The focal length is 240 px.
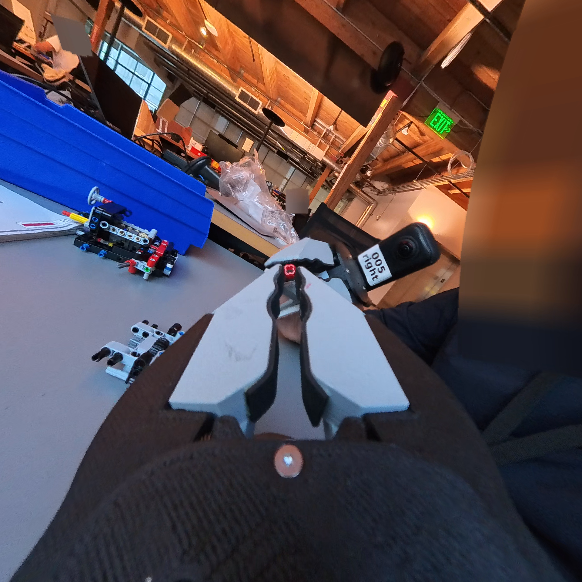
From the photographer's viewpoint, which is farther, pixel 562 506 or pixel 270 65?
pixel 270 65

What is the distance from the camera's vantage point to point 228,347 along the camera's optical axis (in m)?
0.080

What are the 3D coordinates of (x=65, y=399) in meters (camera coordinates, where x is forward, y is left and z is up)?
(0.133, 0.123, -0.059)

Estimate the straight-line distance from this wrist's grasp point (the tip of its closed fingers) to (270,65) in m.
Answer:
6.536

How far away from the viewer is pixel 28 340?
0.488 ft

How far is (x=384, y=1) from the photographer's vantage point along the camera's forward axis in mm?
2862

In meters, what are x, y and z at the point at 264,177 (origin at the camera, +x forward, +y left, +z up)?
(0.738, 0.080, 0.342)

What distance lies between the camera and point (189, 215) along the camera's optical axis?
14.54 inches

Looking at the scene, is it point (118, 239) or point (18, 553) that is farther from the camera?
point (118, 239)

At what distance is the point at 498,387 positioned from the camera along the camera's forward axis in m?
0.242

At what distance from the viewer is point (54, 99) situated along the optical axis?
58.1cm

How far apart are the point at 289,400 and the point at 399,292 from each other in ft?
17.147

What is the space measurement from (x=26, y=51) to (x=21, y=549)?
585.0cm

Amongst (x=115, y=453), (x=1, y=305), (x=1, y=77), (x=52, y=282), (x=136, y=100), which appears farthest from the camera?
(x=136, y=100)

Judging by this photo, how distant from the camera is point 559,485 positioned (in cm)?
17.2

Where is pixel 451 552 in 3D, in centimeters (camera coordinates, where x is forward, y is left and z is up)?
(3.9, -2.6, -4.2)

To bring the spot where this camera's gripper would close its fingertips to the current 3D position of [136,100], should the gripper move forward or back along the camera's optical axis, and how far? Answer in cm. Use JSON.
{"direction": "forward", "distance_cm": 70.0}

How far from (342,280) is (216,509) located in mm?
221

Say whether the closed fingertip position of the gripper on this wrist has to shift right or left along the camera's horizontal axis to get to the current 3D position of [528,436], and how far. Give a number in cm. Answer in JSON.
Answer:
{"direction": "right", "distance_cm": 18.8}

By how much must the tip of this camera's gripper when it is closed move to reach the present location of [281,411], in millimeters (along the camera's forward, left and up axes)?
(67, 8, -123)

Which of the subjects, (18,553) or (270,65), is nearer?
(18,553)

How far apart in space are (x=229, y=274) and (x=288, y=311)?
0.871 ft

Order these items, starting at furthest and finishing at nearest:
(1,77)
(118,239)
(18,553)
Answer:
1. (1,77)
2. (118,239)
3. (18,553)

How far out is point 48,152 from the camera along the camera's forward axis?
288 mm

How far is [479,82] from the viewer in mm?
3007

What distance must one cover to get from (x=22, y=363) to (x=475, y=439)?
0.209m

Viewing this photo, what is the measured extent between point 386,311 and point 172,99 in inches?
143.64
